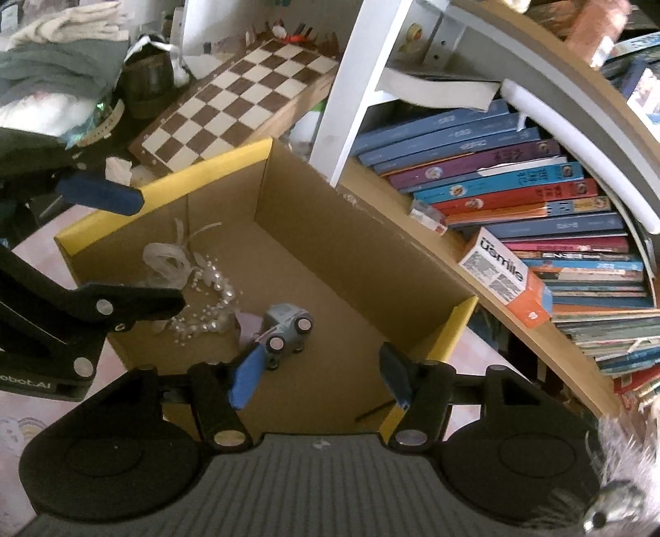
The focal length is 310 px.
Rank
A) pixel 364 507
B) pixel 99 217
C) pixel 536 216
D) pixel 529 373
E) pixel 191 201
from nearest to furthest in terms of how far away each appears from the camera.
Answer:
1. pixel 364 507
2. pixel 99 217
3. pixel 191 201
4. pixel 536 216
5. pixel 529 373

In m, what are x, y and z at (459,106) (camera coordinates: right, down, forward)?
(0.147, -0.177, 0.265)

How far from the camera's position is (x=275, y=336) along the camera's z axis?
0.789 ft

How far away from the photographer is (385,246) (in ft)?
0.840

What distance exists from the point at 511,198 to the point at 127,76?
534mm

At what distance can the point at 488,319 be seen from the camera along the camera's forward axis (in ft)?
1.429

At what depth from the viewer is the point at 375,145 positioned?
39.7 cm

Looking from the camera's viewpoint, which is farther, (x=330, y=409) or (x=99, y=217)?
(x=330, y=409)

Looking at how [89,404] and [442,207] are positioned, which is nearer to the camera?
[89,404]

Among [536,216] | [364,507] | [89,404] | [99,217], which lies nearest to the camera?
[364,507]

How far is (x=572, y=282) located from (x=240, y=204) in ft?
1.479

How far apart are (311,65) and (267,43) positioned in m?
0.096

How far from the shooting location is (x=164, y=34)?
1.831 feet

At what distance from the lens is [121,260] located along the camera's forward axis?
214 millimetres

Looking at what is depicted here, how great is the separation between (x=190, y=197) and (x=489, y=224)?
0.355 m

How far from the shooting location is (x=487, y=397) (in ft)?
0.221

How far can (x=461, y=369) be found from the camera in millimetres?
324

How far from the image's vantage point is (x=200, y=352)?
0.252 metres

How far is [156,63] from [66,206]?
221 mm

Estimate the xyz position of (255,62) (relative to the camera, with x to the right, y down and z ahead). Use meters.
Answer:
(-0.091, -0.294, 0.348)

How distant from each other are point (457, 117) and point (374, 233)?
8.13 inches

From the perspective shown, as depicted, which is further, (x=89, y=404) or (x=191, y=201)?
(x=191, y=201)

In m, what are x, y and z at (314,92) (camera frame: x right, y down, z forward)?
(-0.008, -0.237, 0.351)
